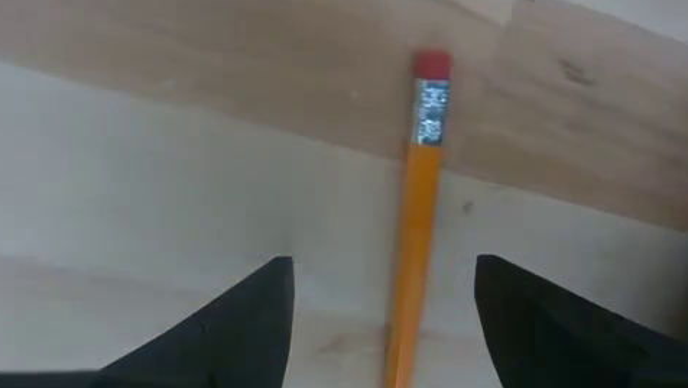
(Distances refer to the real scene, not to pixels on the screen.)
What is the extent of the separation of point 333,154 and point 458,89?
0.100 ft

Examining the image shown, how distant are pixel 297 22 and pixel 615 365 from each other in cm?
7.9

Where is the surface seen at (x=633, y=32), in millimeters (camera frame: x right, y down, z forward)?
(62, -35, 101)

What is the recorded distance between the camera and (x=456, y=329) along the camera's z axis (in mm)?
123

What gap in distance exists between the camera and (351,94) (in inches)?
3.90

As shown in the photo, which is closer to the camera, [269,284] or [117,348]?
[269,284]

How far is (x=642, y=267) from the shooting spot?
12.2 cm

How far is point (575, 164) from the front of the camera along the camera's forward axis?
0.110 metres

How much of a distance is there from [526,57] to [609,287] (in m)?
0.066

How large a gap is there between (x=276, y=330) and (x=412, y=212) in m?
0.041

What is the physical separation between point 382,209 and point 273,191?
0.082 feet

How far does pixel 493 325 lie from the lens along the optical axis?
0.315 feet

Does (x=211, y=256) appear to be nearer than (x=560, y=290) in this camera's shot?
No

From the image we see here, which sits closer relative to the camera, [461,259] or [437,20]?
[437,20]

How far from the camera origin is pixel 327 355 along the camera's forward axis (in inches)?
4.80

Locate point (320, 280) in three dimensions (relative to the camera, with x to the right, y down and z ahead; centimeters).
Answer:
(-0.6, 2.1, 11.4)

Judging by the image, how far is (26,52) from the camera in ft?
0.295

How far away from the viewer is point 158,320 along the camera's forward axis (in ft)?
0.371

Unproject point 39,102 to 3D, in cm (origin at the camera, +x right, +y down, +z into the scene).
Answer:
(-6.1, -1.9, 9.3)

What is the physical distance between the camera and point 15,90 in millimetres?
92
